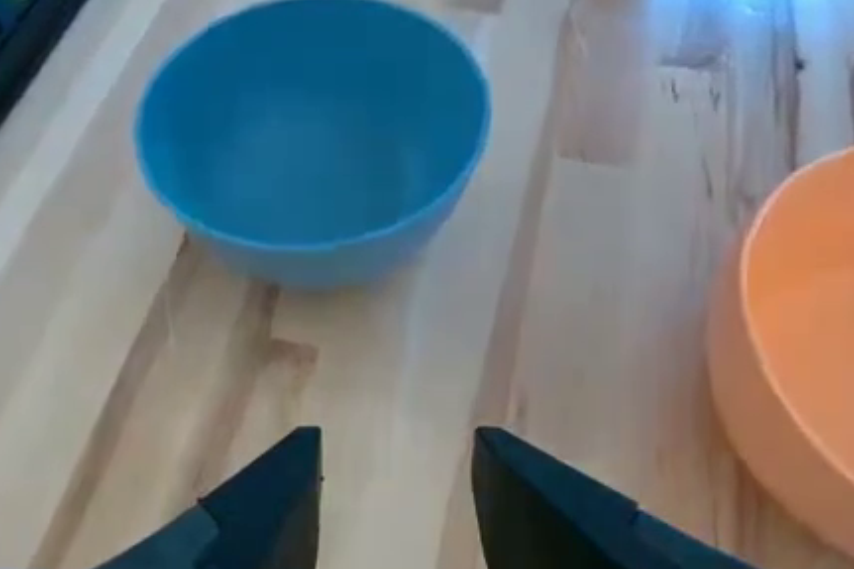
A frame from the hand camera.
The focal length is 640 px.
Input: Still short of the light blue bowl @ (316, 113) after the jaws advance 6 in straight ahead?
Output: Yes
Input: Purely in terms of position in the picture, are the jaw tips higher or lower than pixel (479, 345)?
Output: Lower
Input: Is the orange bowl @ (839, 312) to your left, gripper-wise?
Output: No
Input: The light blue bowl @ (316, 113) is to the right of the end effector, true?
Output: No
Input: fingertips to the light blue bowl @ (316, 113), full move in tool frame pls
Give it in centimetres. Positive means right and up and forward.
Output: [-2.4, 5.6, 26.8]
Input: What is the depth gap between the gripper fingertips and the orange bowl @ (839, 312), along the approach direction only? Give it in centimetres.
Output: 17.3
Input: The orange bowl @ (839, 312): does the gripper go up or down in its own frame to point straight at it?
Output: down
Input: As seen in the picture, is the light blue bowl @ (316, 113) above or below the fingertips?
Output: Above
